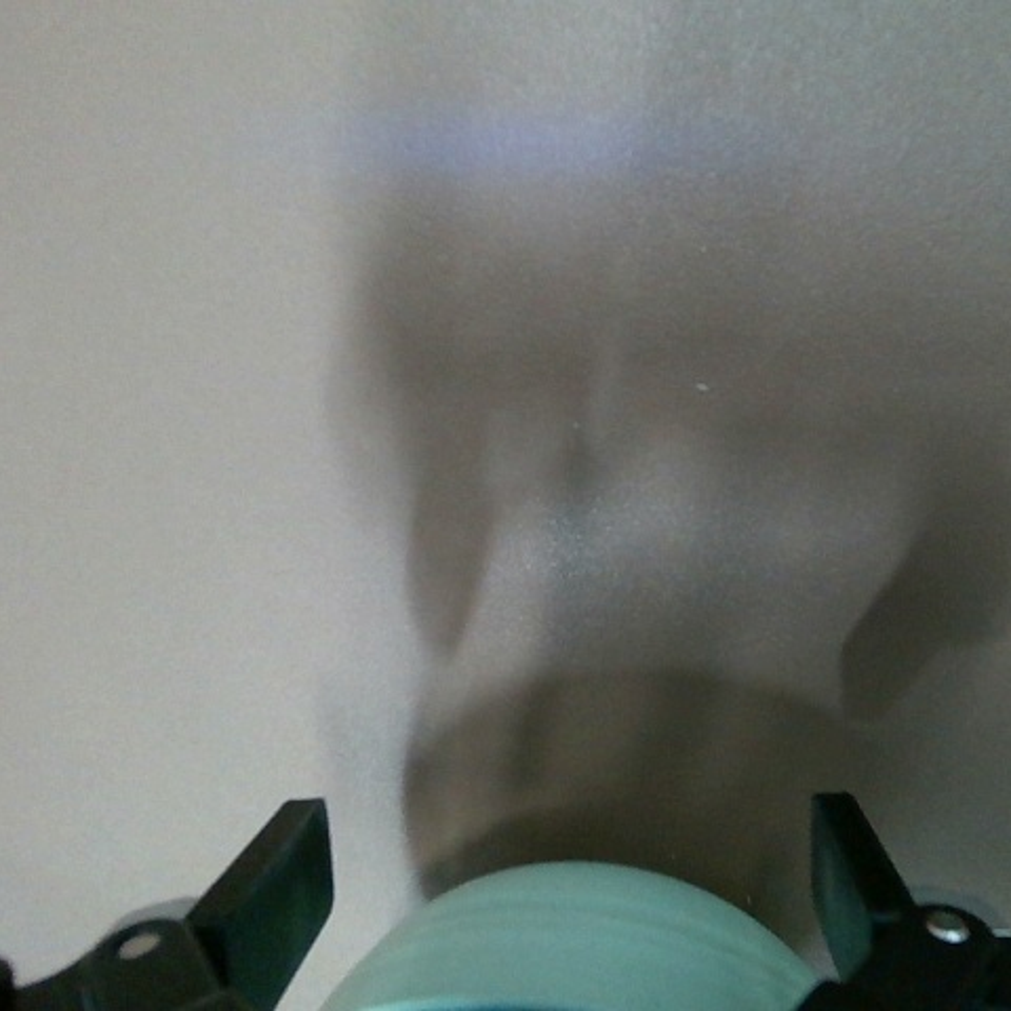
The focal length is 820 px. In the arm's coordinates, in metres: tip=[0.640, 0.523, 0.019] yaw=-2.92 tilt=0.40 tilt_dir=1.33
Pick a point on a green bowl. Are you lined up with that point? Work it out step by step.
Green bowl: at (542, 936)
Going straight down, the gripper lands at: (594, 739)
Error right in the image ≈ -0.001 m
Error up in the image ≈ -0.009 m
Image right, in the arm's axes = (cos(yaw), sin(yaw)) = (cos(-2.92), sin(-2.92)) = (-0.976, -0.220)
Image up, in the arm's axes = (-sin(yaw), cos(yaw)) = (0.220, -0.976)
Move = error right * image right + error up * image up = -0.001 * (-0.976, -0.220) + (-0.009) * (0.220, -0.976) = (-0.001, 0.009) m
Goal = tip + move = (0.640, 0.523) + (-0.001, 0.009) = (0.639, 0.532) m
Length of the move = sqrt((-0.001)^2 + 0.009^2) = 0.009 m
Lined up (within 0.02 m)? 0.009 < 0.02, so yes
